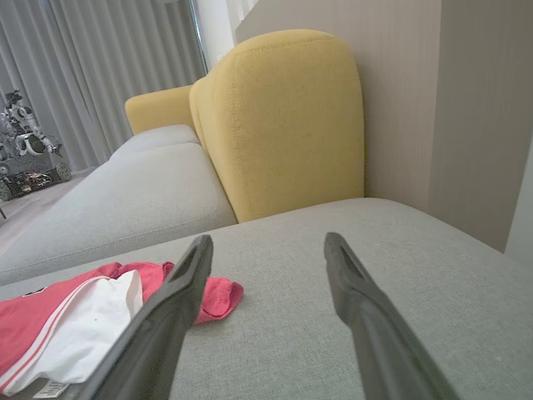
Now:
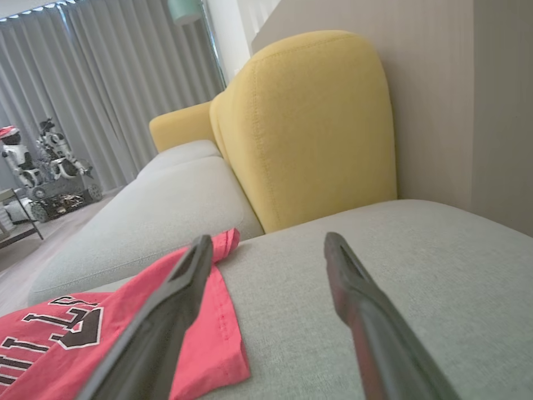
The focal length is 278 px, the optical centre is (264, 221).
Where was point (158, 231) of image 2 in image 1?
[130, 215]
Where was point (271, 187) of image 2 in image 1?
[246, 178]
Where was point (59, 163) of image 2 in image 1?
[25, 139]
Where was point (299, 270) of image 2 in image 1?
[265, 258]
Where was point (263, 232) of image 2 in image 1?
[236, 221]
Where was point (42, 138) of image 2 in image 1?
[8, 111]
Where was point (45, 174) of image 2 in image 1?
[9, 150]
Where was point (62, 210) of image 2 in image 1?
[27, 189]
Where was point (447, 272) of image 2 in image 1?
[395, 264]
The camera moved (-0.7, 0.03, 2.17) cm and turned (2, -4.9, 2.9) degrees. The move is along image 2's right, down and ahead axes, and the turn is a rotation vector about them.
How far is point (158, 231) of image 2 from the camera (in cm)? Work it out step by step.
Match in image 1: (130, 215)
Lens distortion: small
Corrected for the turn = (130, 215) rotated by (-2, 4.9, -2.9) degrees = (158, 231)
Parallax in x = 158 - 158 = 0 px, too small to triangulate
Estimated depth ≈ 66.3 cm
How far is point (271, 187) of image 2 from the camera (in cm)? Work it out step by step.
Match in image 1: (246, 178)
Lens distortion: small
Corrected for the turn = (246, 178) rotated by (-2, 4.9, -2.9) degrees = (268, 188)
Parallax in x = 268 - 271 = -3 px, too small to triangulate
Estimated depth ≈ 57.0 cm
